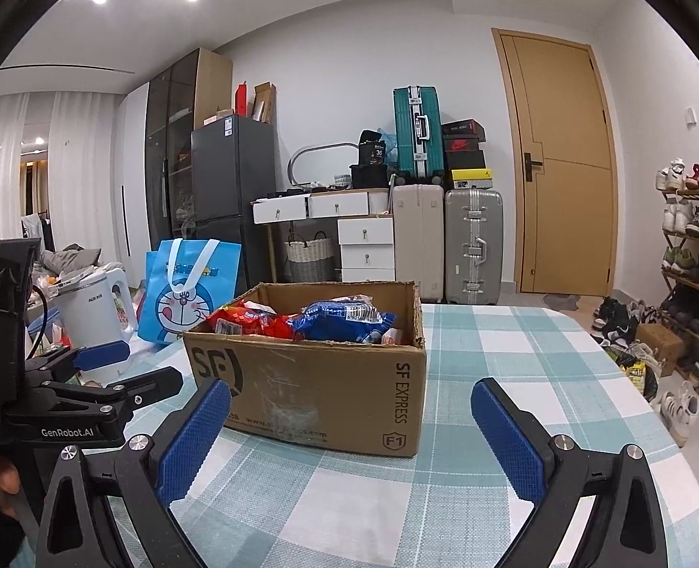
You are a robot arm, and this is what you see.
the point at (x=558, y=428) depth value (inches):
8
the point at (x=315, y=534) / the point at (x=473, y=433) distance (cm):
17
